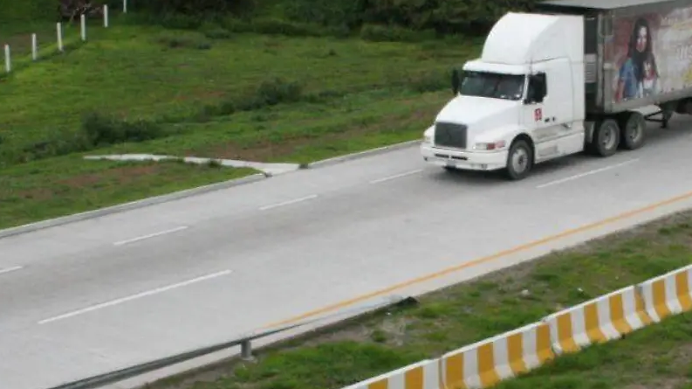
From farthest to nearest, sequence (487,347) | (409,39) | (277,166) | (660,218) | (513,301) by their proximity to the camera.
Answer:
1. (409,39)
2. (277,166)
3. (660,218)
4. (513,301)
5. (487,347)

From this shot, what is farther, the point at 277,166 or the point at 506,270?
the point at 277,166

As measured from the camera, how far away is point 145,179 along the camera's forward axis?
33.3 m

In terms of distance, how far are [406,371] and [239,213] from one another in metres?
12.0

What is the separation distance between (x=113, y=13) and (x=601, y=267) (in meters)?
53.8

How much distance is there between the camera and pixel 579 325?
823 inches

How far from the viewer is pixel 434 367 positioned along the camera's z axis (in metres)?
18.6

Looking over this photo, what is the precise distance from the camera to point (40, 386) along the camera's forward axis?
19.8 m

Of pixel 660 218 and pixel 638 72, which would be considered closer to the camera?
pixel 660 218

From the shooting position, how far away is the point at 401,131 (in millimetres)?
38480

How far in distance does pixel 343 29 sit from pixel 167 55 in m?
11.8

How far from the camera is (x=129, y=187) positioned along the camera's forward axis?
107 feet

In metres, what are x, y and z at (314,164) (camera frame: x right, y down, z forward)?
(-0.69, -0.66, 34.42)

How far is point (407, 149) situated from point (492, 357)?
1681cm

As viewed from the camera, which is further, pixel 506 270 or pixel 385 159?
pixel 385 159

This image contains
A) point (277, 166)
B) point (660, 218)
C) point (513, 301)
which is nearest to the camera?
point (513, 301)

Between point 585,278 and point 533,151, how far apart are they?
28.1 feet

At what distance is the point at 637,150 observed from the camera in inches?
1380

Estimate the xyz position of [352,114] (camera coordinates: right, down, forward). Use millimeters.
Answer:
(181, -2213, 42562)

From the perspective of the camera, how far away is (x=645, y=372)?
65.0 feet

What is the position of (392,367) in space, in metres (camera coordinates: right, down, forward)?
(0.60, 2.25, 19.96)

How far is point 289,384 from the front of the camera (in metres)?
19.1

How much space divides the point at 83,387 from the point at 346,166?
55.4 ft
